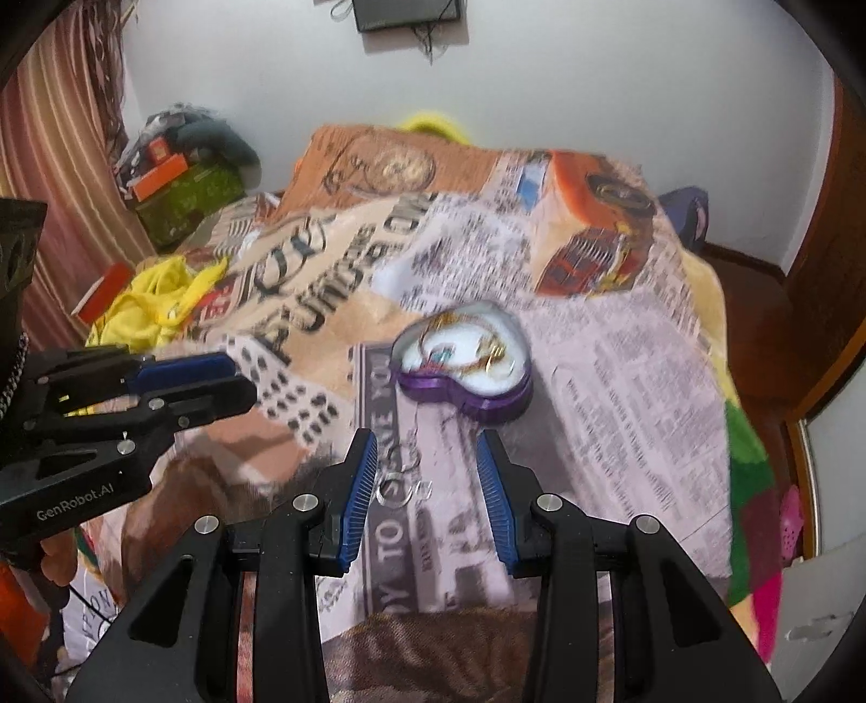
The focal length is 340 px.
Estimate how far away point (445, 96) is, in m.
1.04
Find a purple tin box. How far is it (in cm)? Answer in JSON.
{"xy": [494, 393], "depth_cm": 20.4}
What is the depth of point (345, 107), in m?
1.13
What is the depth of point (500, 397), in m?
0.20
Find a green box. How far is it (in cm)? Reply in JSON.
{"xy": [172, 213], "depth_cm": 114.1}
